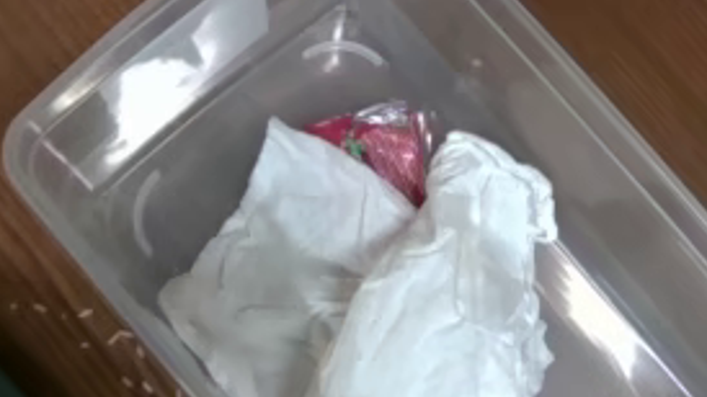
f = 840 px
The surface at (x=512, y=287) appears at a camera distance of 363 mm.
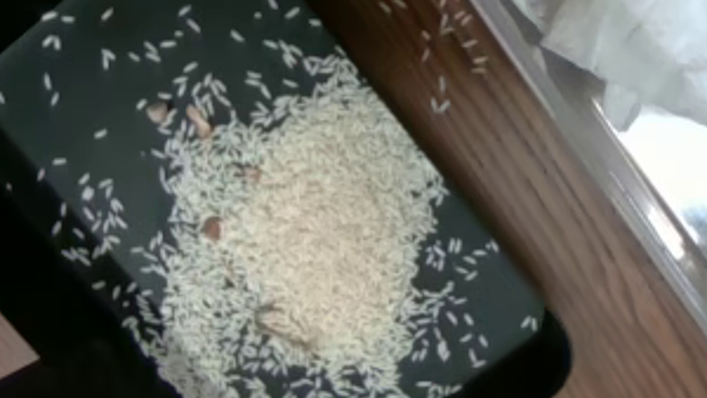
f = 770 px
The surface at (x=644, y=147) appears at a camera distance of 317 mm.
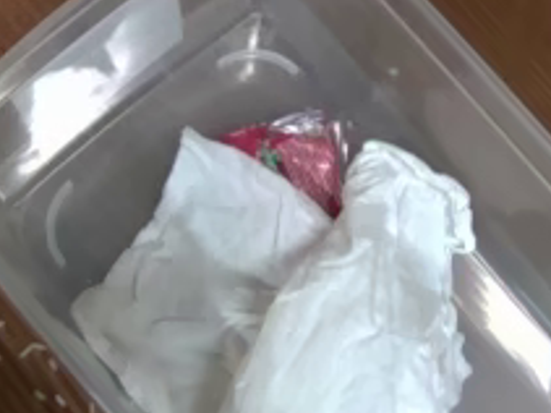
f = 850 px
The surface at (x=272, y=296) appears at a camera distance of 365 mm.
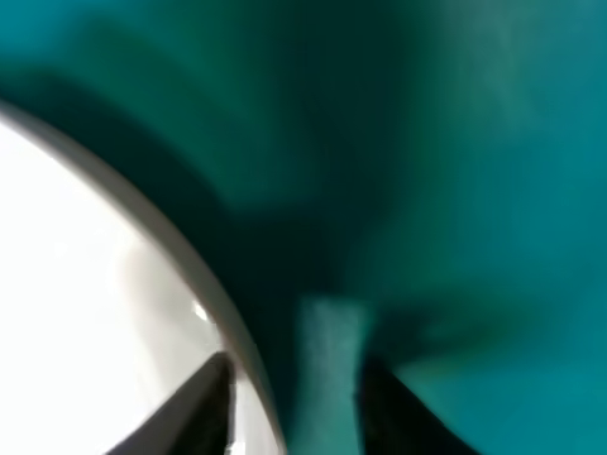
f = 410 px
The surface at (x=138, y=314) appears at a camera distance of 94 mm.
